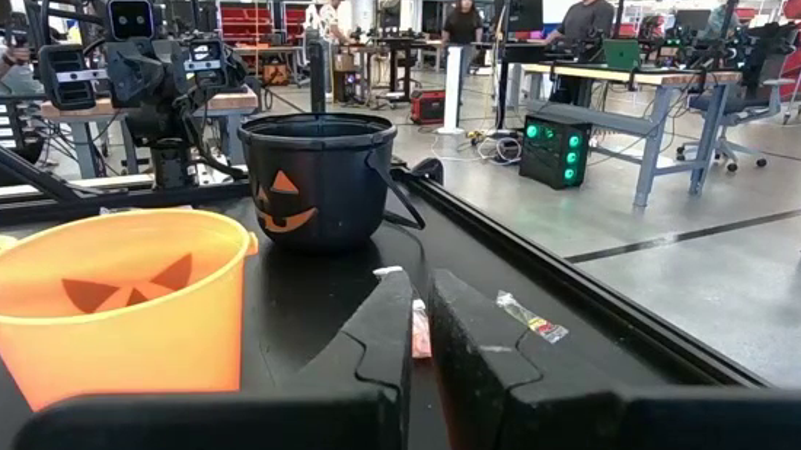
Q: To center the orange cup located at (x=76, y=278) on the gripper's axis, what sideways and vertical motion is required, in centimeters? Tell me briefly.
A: Shift 21.0 centimetres left and 9.3 centimetres down.
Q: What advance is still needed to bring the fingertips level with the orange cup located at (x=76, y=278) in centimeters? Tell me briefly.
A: 18.5 centimetres more.
